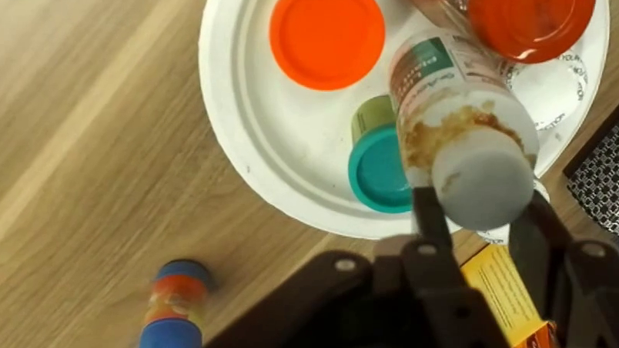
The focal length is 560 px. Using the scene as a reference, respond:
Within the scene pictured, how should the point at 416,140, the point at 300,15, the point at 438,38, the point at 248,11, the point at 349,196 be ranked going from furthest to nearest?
the point at 349,196, the point at 248,11, the point at 300,15, the point at 438,38, the point at 416,140

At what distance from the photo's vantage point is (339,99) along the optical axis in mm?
322

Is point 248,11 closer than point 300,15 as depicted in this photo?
No

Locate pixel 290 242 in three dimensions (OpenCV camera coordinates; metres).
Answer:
(-0.011, 0.045, 0.374)

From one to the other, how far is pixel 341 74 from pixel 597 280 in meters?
0.166

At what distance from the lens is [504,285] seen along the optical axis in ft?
1.155

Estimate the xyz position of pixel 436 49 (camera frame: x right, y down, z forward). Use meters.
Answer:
(0.046, -0.045, 0.198)

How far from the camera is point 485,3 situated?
0.187 metres

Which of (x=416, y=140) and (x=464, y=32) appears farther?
(x=464, y=32)

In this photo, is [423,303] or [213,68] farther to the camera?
[213,68]

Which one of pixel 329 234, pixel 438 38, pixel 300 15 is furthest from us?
pixel 329 234

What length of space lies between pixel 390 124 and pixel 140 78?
13.6cm

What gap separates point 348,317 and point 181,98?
229mm

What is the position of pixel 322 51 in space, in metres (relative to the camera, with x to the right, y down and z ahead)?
(0.006, -0.055, 0.250)

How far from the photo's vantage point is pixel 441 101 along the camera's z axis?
6.62 inches

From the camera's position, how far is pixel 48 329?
398mm

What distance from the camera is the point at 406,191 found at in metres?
0.298

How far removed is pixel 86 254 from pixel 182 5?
170 millimetres

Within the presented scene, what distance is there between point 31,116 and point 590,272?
0.970ft

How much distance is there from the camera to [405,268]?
0.397ft

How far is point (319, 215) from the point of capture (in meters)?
0.339

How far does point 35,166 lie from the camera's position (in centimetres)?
33.6

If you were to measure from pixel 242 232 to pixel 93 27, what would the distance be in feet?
0.484
